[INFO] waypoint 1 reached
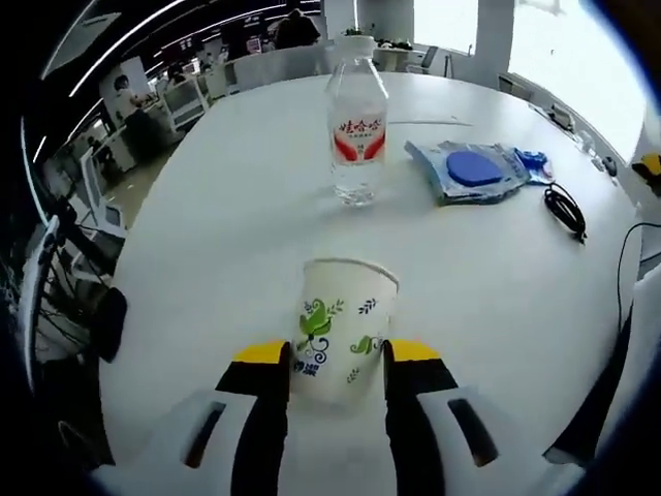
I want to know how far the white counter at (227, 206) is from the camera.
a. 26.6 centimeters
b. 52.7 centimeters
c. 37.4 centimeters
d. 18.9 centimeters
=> a
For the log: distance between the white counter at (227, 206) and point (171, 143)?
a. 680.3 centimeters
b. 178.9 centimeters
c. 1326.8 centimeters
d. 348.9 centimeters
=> d
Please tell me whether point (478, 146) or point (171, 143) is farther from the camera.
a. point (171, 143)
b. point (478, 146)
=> a
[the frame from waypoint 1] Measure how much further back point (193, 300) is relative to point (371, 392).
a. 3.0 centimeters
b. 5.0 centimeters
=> b
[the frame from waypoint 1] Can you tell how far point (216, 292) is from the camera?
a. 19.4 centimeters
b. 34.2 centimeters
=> a
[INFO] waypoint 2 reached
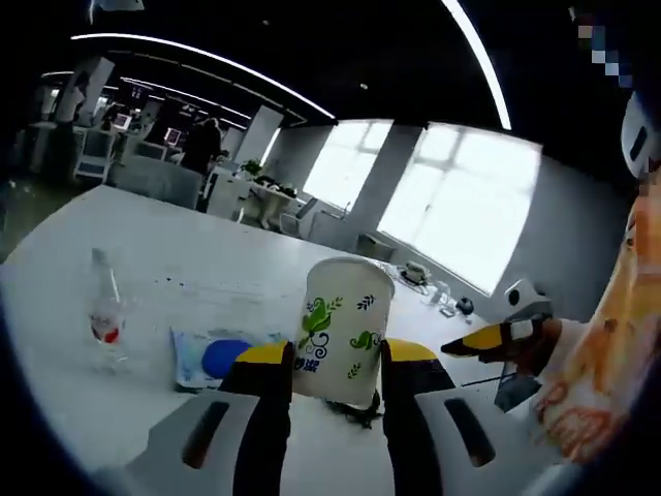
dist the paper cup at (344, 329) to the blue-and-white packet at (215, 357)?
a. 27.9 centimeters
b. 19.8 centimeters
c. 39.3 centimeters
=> a
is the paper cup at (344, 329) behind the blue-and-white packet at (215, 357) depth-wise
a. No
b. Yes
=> a
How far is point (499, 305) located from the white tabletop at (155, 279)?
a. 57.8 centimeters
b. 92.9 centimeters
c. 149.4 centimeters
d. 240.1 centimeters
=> d
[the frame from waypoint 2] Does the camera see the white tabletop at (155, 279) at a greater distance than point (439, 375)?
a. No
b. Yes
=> b
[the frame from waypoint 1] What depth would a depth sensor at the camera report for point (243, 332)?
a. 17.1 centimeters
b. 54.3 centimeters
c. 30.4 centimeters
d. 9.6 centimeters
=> a
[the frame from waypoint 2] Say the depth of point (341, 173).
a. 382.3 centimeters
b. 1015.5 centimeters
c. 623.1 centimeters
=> a
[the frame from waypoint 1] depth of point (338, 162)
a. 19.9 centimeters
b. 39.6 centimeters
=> a
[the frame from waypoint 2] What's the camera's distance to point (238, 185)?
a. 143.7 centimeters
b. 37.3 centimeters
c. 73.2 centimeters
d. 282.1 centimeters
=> d
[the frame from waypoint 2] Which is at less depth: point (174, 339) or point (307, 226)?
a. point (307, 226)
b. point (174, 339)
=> b
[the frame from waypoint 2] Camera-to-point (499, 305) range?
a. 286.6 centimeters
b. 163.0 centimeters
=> b
